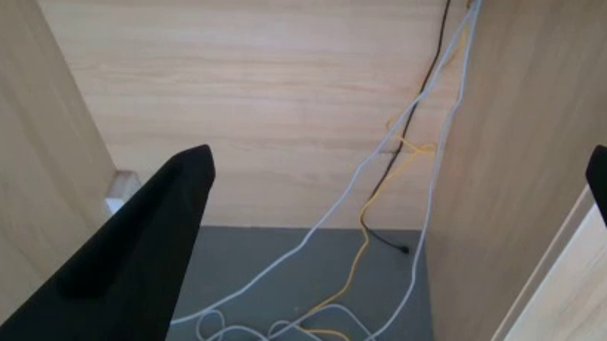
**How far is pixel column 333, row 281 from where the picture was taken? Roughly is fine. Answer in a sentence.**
It's roughly 47 inches from the lens.

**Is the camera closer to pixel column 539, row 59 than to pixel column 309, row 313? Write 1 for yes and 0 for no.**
1

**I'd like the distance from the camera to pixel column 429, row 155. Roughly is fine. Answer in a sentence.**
Its depth is about 42 inches.

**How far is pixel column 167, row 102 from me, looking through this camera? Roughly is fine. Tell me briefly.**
Looks like 41 inches.

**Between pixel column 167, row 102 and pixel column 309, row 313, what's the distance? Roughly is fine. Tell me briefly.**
About 22 inches.

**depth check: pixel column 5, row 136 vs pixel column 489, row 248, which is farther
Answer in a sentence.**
Pixel column 5, row 136 lies farther out.

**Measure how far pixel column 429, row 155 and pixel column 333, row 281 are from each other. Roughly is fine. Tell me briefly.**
Roughly 15 inches.

